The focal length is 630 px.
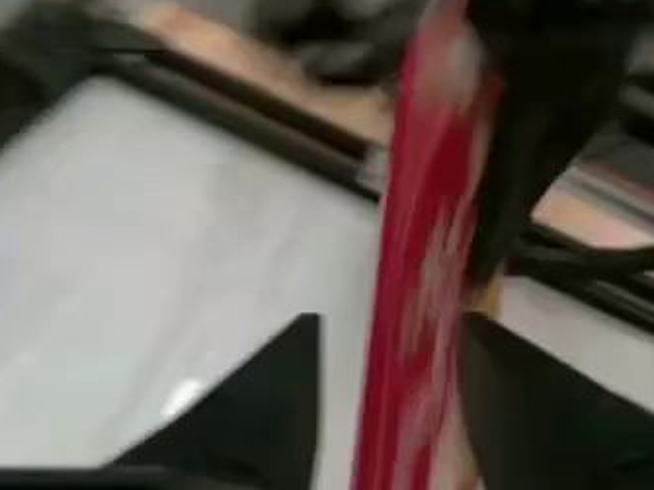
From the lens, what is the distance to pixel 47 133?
546 mm

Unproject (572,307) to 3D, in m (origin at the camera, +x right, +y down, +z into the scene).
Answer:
(0.242, 0.061, 0.618)

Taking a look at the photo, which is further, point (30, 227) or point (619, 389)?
point (619, 389)

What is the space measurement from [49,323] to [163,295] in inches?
3.16

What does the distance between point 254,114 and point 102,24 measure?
184 mm

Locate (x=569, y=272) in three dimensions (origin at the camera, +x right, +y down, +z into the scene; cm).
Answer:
(24.3, 2.7, 62.9)

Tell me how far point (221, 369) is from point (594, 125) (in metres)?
0.327

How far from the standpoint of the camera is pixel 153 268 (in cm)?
48.9

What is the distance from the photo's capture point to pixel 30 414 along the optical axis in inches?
15.16

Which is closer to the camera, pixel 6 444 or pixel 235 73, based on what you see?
pixel 6 444

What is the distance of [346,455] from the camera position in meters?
0.436

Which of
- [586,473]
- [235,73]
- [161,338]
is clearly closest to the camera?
[586,473]

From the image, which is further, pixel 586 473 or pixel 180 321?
pixel 180 321

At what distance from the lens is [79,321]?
17.21 inches

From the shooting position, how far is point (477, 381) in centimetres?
9.4

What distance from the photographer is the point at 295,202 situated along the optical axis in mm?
591

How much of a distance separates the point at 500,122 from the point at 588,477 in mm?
134

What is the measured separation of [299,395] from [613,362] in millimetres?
582

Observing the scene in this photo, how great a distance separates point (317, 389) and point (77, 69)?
0.585 meters

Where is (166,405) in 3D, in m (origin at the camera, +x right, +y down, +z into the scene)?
(-0.105, 0.105, 0.417)

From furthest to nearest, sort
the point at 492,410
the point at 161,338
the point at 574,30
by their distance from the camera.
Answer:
the point at 161,338 → the point at 574,30 → the point at 492,410

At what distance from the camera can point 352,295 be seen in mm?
536

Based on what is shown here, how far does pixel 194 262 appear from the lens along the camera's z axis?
50.4 cm
